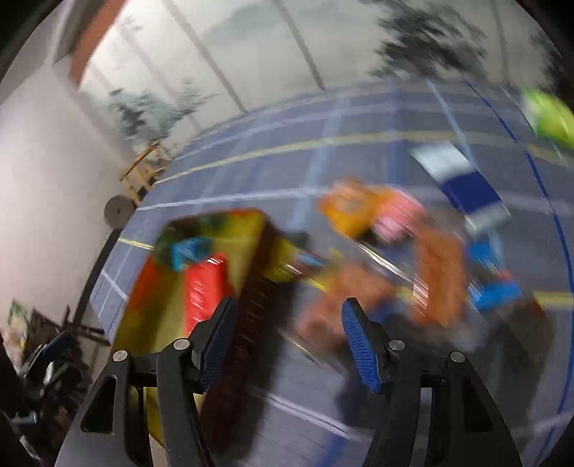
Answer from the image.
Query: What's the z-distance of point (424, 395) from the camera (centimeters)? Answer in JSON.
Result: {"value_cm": 10.2}
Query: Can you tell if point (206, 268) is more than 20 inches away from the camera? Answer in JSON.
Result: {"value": false}
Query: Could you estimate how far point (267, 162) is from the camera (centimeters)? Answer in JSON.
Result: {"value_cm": 34.5}
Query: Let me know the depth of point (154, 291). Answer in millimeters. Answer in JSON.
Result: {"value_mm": 260}
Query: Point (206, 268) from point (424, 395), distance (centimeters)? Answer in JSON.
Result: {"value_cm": 24.5}
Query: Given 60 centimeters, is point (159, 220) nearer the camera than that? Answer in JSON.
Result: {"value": true}
